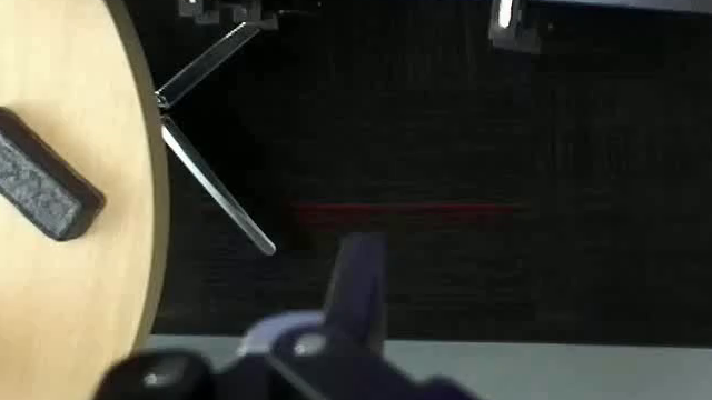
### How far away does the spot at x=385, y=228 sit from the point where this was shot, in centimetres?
~148.3 centimetres

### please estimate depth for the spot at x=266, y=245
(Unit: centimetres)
~149.3 centimetres

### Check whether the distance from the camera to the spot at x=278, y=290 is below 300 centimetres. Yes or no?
Yes

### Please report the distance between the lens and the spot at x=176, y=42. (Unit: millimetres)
~1534 millimetres

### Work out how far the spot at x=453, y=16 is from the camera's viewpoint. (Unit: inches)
~54.4 inches

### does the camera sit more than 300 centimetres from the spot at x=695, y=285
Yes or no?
No

